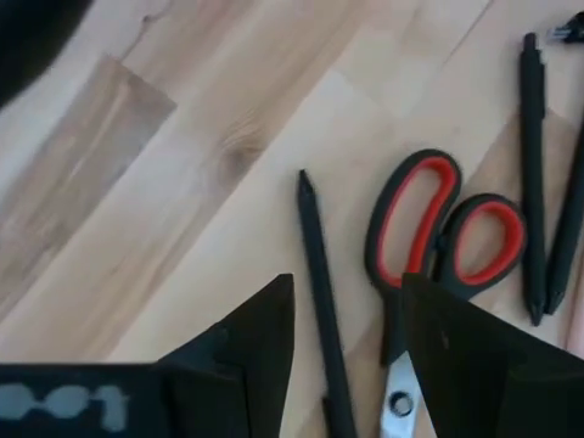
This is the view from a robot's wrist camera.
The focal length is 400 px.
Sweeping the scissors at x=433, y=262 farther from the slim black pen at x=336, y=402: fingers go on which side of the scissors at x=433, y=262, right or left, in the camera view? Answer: left
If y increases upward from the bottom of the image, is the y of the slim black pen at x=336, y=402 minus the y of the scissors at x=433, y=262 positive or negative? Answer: negative
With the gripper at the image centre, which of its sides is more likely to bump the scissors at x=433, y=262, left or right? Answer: right
